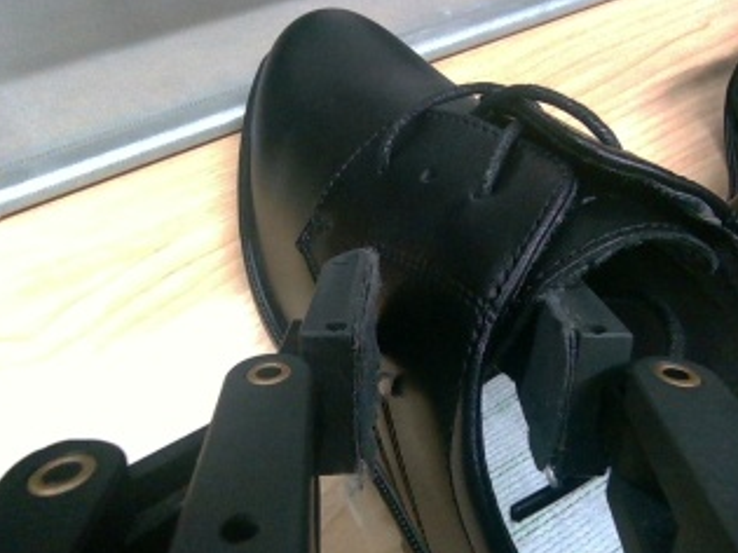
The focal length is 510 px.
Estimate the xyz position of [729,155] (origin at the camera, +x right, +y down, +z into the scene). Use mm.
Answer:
(165, -55, 222)

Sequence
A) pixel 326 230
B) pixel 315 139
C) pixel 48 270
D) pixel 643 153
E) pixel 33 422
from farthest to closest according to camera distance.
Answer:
pixel 643 153, pixel 48 270, pixel 33 422, pixel 315 139, pixel 326 230

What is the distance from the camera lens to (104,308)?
0.195m

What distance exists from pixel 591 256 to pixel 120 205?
19.8 centimetres

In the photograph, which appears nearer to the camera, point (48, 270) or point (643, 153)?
point (48, 270)

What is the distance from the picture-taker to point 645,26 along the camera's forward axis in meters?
0.281

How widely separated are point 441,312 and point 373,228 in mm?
31

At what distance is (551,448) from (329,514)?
0.321ft

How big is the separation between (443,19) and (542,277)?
0.805ft

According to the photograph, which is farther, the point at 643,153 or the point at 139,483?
the point at 643,153

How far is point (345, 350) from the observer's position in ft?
0.248

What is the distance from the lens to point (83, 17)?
0.937 feet

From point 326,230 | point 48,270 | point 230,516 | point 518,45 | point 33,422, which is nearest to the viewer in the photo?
point 230,516

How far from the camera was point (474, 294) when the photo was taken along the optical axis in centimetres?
8.7

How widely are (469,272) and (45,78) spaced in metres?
0.266

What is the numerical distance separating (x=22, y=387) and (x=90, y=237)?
63 millimetres

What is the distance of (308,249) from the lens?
14.2 centimetres

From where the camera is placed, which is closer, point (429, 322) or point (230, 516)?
point (230, 516)

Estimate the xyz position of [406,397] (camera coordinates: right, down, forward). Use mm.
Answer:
(7, 23, 98)

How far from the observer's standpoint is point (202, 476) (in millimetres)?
56

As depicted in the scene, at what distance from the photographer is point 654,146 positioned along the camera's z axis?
0.767 ft

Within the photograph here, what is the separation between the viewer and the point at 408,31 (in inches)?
10.95

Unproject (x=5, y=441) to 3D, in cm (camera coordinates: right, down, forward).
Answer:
(-11.7, 5.4, 17.0)
